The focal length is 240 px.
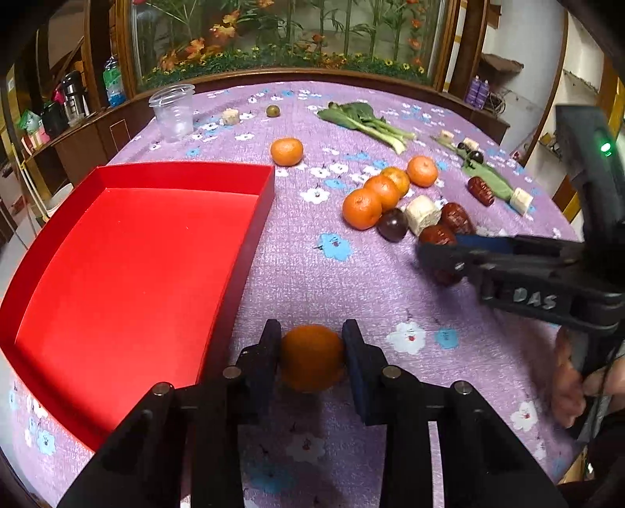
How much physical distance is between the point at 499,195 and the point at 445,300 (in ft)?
0.802

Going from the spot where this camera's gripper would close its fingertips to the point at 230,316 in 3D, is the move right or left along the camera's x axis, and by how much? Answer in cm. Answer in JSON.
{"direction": "left", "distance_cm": 4.6}

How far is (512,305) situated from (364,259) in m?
0.113

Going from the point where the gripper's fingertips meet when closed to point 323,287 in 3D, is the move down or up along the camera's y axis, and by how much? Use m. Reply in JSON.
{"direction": "up", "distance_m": 0.019}

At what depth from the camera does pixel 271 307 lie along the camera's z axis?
148mm

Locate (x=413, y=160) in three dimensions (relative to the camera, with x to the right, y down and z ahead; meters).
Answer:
(0.114, -0.116, 0.236)

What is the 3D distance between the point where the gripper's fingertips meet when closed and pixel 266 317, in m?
0.030

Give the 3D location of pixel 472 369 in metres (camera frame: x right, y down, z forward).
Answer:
(0.109, 0.072, 0.124)

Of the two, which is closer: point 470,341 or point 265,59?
point 470,341

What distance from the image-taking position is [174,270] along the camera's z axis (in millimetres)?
156

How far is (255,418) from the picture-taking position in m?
0.066

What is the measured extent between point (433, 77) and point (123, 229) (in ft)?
5.416

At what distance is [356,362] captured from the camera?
8.6 centimetres

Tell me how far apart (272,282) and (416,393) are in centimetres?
11.7

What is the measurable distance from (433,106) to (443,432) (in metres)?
0.799

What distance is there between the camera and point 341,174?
246mm

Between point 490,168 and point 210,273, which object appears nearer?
point 210,273

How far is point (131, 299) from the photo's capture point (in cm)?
13.8

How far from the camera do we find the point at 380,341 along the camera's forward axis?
13.8 centimetres

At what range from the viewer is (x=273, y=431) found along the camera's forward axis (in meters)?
0.102

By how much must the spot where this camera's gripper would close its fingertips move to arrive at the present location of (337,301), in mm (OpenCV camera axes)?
(17, -10, 23)

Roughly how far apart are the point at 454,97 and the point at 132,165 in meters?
1.713

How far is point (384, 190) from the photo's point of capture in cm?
19.0

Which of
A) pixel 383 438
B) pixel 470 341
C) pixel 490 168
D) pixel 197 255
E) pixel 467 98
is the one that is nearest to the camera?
pixel 383 438

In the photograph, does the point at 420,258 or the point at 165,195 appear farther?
the point at 165,195

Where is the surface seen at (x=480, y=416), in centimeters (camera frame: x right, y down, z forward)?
(5.2, 4.7, 4.9)

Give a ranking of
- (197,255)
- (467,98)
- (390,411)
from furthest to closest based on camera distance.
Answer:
(467,98)
(197,255)
(390,411)
